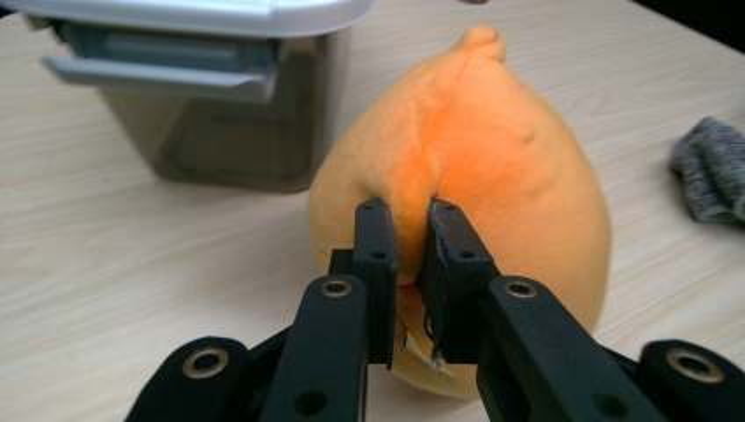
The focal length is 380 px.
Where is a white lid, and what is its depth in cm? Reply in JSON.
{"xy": [255, 18], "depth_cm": 15.1}
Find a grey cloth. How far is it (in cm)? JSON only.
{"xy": [707, 157], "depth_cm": 27.3}
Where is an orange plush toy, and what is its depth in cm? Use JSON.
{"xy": [461, 139], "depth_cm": 10.9}
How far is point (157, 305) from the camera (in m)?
0.205
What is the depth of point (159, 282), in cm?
21.4
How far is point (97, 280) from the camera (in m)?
0.211
